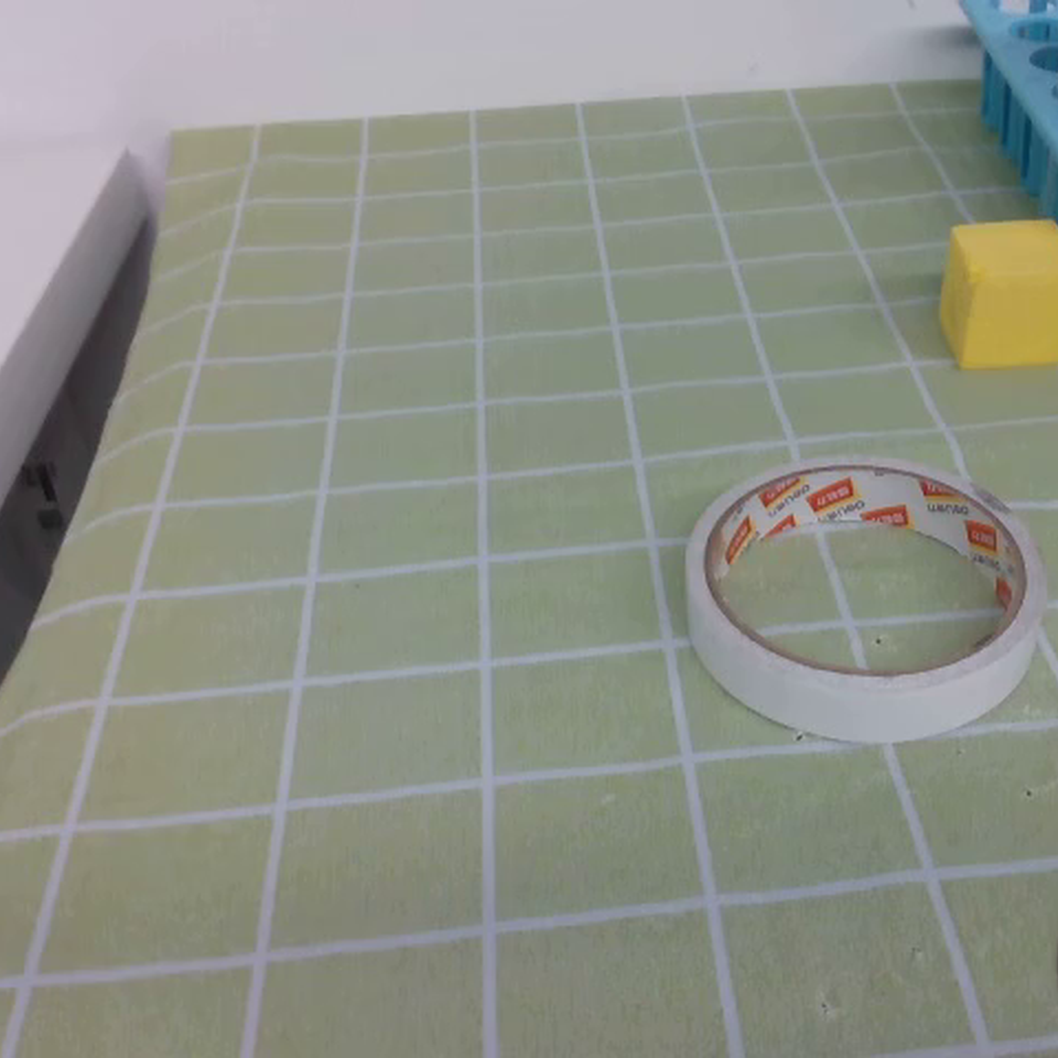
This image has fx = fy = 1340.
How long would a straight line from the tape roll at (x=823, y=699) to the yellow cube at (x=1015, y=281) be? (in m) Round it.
0.19m
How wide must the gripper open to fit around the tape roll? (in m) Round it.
0.09m
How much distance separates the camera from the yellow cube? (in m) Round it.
0.45m
